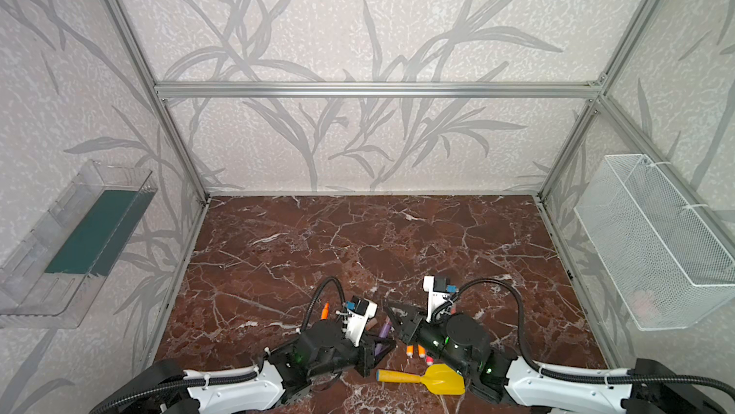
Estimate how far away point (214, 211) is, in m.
1.199
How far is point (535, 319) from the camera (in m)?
0.949
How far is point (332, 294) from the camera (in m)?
0.997
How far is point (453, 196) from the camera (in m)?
1.240
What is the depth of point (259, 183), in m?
1.250
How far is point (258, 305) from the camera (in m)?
0.973
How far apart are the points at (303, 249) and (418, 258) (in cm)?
34.9
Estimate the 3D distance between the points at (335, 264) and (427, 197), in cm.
41.2
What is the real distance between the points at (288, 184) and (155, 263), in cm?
48.1
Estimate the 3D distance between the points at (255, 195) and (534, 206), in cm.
95.7
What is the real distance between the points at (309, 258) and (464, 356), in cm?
57.8
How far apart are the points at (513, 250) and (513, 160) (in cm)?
30.7
